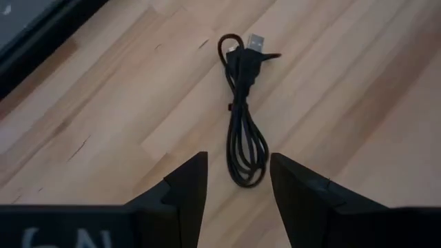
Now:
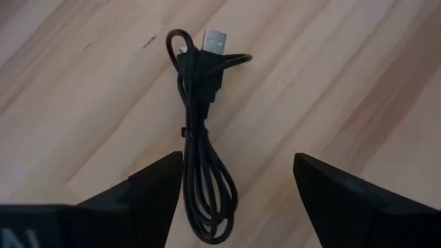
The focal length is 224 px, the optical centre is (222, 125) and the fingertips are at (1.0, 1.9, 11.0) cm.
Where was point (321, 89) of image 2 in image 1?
[330, 83]
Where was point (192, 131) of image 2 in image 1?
[238, 105]
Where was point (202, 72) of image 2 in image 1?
[247, 63]
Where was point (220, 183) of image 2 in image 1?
[257, 143]
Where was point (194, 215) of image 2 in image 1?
[235, 165]
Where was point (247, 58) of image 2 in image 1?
[278, 55]
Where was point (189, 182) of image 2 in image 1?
[231, 144]
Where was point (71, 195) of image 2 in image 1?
[143, 154]
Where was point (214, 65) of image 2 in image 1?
[256, 58]
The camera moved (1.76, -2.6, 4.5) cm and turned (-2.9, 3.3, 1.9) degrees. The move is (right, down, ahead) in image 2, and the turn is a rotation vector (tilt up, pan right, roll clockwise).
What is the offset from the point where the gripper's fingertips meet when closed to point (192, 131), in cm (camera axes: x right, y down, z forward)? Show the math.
Same point in image 1: (238, 105)
Lens distortion: small
With the camera's turn undone = (238, 105) rotated by (2.9, -3.3, -1.9) degrees = (224, 93)
Disparity in y = 93 − 131 = -38 px
Pixels from centre = 93 − 125 = -32 px
Depth = (focal length × move down − pixels from centre × move ahead) / disparity = (224 × (-2.6) − (-32) × 4.5) / (-38) = (-582.4 − (-144)) / (-38) = -438.4 / (-38) = 11.5 cm
Right of the camera = (x − centre x) × depth / focal length = (192 − 222) × 11.5 / 224 = -1.5 cm
Down from the camera = (y − centre y) × depth / focal length = (131 − 125) × 11.5 / 224 = 0.3 cm
From the fingertips = (right, down, depth) − fingertips = (-1.5, 0.3, 11.5) − (1.0, 1.9, 11.0) = (-2.5, -1.6, 0.5) cm
Would closing now pinch that exact spot? maybe
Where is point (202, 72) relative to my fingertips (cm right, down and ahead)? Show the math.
Same point in image 1: (247, 63)
Lens distortion: small
With the camera's turn undone = (247, 63) rotated by (2.9, -3.3, -1.9) degrees = (232, 50)
Disparity in x = 232 − 202 = 30 px
Pixels from centre = 232 − 222 = 10 px
Depth = (focal length × move right − pixels from centre × move ahead) / disparity = (224 × 1.76 − 10 × 4.5) / 30 = (394.24 − 45) / 30 = 349.24 / 30 = 11.6 cm
Right of the camera = (x − centre x) × depth / focal length = (202 − 222) × 11.6 / 224 = -1.0 cm
Down from the camera = (y − centre y) × depth / focal length = (72 − 125) × 11.6 / 224 = -2.7 cm
From the fingertips = (right, down, depth) − fingertips = (-1.0, -2.7, 11.6) − (1.0, 1.9, 11.0) = (-2.0, -4.6, 0.6) cm
Would closing now pinch that exact spot? no
